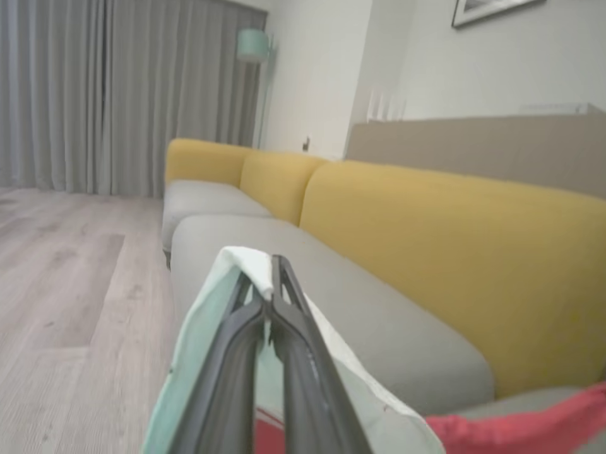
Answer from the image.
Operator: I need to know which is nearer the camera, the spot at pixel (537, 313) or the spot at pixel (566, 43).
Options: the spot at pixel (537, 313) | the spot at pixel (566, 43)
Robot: the spot at pixel (537, 313)
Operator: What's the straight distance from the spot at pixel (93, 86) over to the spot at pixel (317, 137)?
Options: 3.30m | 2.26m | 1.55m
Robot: 2.26m
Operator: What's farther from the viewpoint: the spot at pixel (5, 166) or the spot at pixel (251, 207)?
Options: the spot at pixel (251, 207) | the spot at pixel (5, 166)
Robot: the spot at pixel (5, 166)
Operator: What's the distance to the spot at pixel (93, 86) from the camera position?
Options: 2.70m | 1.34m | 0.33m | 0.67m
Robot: 2.70m
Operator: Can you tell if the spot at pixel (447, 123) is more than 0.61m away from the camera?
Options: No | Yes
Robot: Yes
